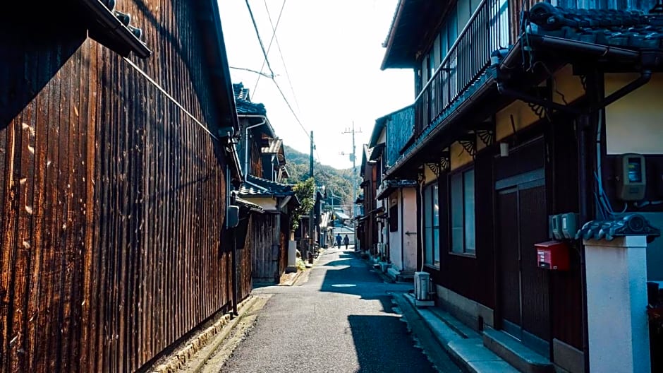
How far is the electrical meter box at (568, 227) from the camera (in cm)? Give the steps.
Opposite edges: (569, 212), (570, 239)
Actual size ≈ 26.1 cm
Apparent size = √((570 - 569)² + (239 - 212)²) = 27 px
Focal length ≈ 540 px
Distance from the camera = focal length × actual size / apparent size = 540 × 26.1 / 27 = 522.0 cm
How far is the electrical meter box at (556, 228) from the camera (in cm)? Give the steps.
Opposite edges: (554, 214), (557, 239)
Actual size ≈ 26.2 cm
Apparent size = √((557 - 554)² + (239 - 214)²) = 25 px
Distance from the camera = focal length × actual size / apparent size = 540 × 26.2 / 25 = 565.9 cm
